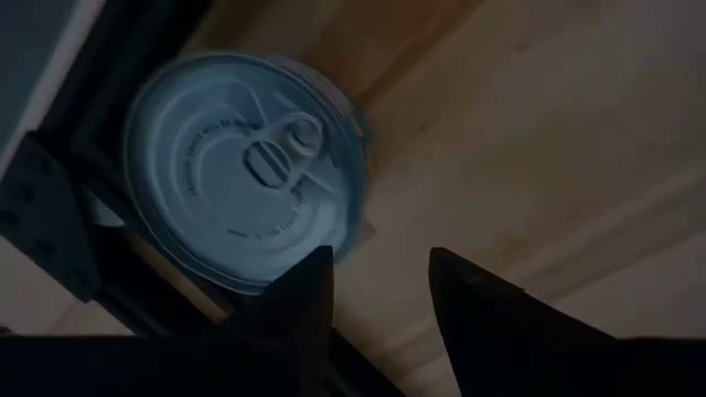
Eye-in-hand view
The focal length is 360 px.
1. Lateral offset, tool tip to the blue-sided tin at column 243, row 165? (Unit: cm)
4.8 cm to the left
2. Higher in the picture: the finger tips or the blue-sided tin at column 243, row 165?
the blue-sided tin at column 243, row 165
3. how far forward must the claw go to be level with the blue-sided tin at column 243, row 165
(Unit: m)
0.021 m
